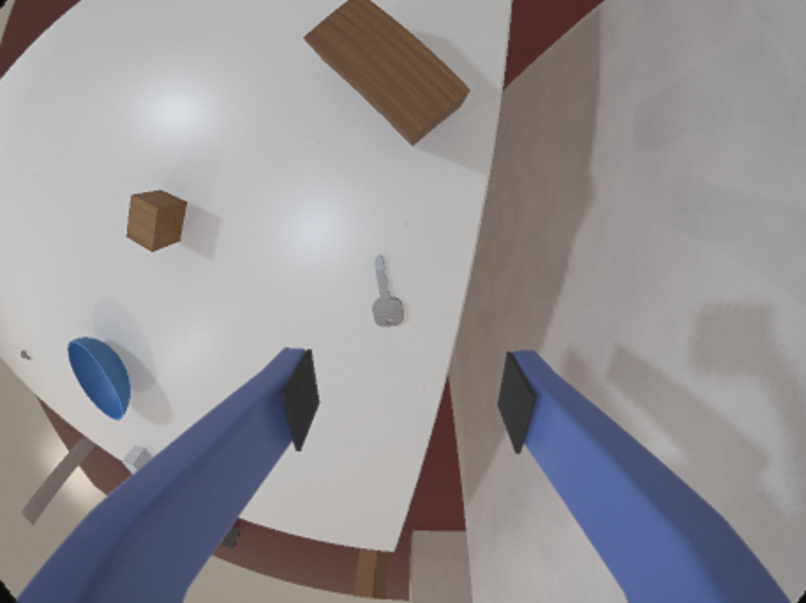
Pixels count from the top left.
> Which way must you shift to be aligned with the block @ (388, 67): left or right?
Left
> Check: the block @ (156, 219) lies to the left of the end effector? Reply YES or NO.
YES
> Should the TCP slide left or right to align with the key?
Left
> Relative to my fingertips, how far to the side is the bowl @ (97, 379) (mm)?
403mm to the left
